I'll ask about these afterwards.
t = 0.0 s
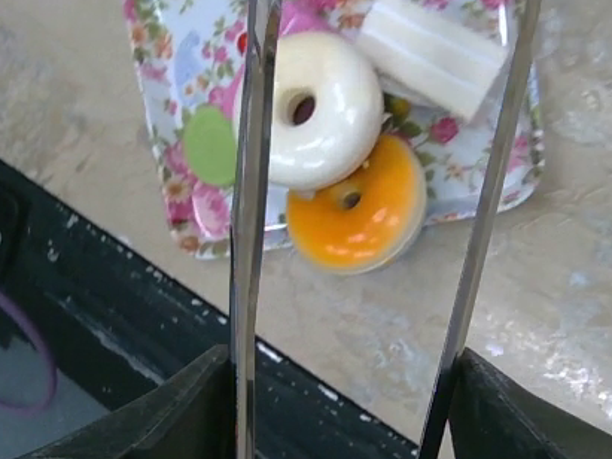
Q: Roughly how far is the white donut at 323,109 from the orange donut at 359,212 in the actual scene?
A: approx 1.9 inches
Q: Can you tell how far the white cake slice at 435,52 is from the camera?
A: It's 10.1 inches away.
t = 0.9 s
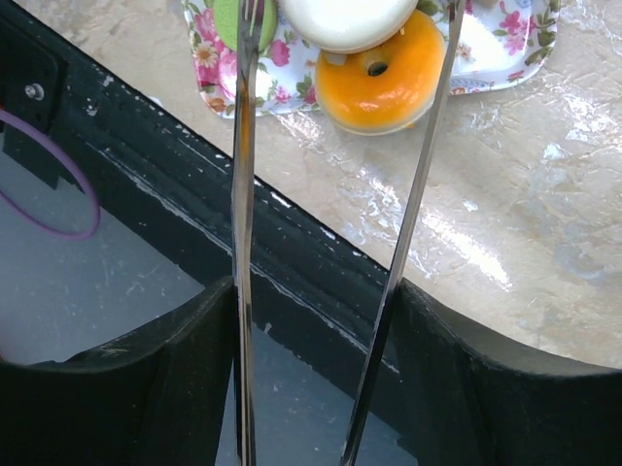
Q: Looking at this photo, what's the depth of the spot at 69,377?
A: I'd estimate 1.7 inches.
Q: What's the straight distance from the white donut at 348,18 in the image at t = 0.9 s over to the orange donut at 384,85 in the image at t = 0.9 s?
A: Roughly 1.5 inches in a straight line.
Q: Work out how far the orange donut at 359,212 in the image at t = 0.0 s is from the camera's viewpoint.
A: Roughly 10.5 inches.
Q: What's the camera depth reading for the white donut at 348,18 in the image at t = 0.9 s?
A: I'd say 6.6 inches.
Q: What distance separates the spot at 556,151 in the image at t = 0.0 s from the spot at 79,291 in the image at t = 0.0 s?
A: Around 12.4 inches.
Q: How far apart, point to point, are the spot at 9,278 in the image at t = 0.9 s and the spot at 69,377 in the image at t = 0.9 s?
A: My estimate is 19.4 inches.
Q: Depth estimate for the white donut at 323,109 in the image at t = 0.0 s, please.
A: That's 9.8 inches.
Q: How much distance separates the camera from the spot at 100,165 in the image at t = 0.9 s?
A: 12.7 inches, roughly.
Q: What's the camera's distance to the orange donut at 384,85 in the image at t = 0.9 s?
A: I'd say 7.6 inches.
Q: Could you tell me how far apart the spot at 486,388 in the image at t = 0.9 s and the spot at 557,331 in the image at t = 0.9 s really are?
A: My estimate is 9.5 inches.
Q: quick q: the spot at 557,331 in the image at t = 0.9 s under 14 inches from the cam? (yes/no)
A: Yes
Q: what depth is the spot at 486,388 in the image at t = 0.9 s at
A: I'd estimate 2.3 inches.
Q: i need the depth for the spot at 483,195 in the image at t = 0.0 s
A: I'd say 10.8 inches.
